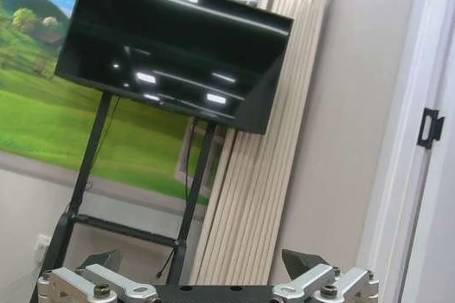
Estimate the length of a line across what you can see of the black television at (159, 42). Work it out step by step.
Real size: about 94.6 cm
Endpoints: (72, 17), (277, 77)
Size in pixels = sqrt((277 - 72)^2 + (77 - 17)^2) = 214 px
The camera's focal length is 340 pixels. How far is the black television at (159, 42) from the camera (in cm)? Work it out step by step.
Distance = focal length * real size / size in pixels = 340 * 94.6 / 214 = 150.3 cm
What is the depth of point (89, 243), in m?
1.661
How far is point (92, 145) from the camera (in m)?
1.559
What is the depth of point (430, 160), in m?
1.034
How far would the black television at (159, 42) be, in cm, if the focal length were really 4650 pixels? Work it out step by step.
Distance = focal length * real size / size in pixels = 4650 * 94.6 / 214 = 2055.6 cm
